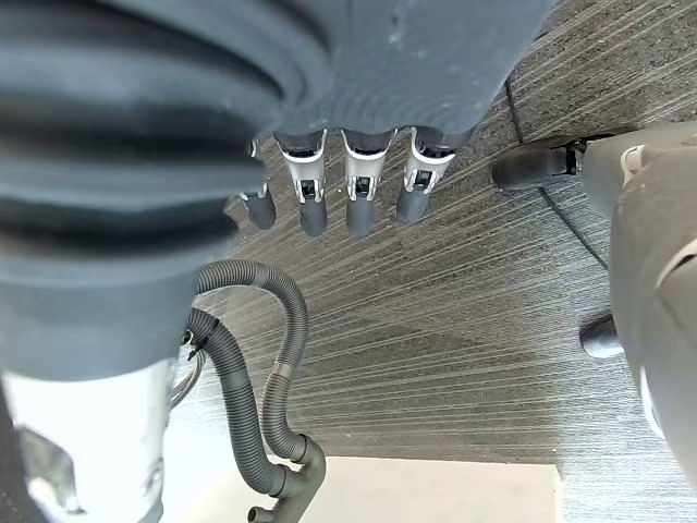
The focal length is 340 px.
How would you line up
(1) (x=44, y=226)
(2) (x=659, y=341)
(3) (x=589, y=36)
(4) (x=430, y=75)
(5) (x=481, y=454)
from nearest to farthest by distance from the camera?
(1) (x=44, y=226) < (4) (x=430, y=75) < (2) (x=659, y=341) < (3) (x=589, y=36) < (5) (x=481, y=454)

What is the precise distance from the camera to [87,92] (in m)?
0.046

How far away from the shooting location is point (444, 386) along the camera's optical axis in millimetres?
845

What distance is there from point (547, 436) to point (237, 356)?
71.7 centimetres

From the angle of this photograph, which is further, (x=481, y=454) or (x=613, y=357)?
(x=481, y=454)

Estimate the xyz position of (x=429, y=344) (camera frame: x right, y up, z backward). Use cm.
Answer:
(23.3, -15.1, -81.8)

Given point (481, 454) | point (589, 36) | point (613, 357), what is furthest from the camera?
point (481, 454)

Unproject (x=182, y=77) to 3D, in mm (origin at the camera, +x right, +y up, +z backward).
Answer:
(-23, 31, -53)

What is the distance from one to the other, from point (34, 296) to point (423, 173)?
14.3cm

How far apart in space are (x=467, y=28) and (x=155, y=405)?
0.098 metres

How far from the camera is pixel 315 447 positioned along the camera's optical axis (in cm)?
58.5

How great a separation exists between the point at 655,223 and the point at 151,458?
24.6cm

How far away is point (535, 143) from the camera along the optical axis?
0.537 metres

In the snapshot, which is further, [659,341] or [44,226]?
[659,341]

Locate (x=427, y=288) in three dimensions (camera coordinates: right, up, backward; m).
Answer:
(0.212, -0.015, -0.760)

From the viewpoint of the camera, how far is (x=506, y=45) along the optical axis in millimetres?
73

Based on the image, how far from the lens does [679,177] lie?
192 mm

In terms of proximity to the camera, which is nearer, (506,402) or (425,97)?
(425,97)

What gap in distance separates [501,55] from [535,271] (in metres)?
0.657

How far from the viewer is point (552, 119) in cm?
52.6

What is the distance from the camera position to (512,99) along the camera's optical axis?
21.26 inches

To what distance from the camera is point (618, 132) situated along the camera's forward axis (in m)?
0.493

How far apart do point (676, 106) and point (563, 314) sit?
356 mm
